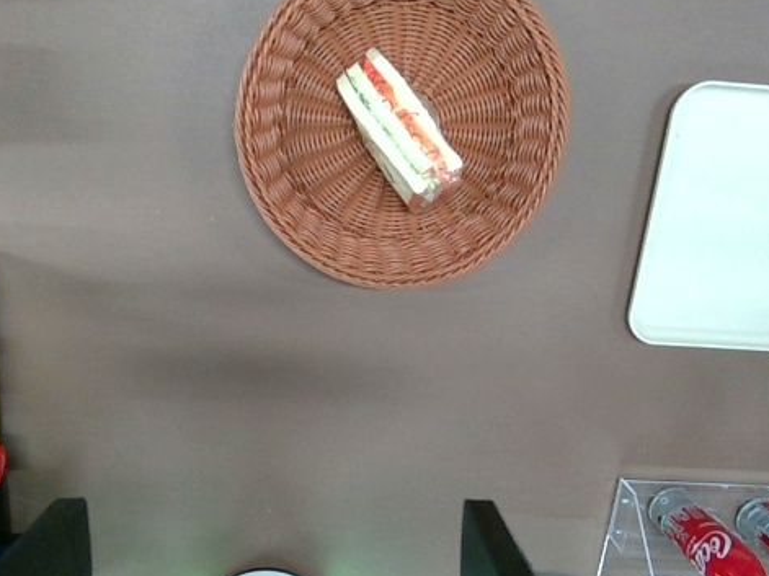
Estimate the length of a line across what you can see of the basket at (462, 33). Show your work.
Physical size ≈ 29.0 cm
Opposite edges: (235, 115), (567, 115)
Apparent size = 567 - 235 = 332 px
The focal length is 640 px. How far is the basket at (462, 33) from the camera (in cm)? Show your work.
Depth = focal length · physical size / apparent size = 640 · 29.0 / 332 = 55.9 cm
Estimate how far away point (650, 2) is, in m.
0.582
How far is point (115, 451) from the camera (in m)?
0.699
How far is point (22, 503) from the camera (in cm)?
71.4
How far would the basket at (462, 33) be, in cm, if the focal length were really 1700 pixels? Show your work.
Depth = focal length · physical size / apparent size = 1700 · 29.0 / 332 = 148.5 cm
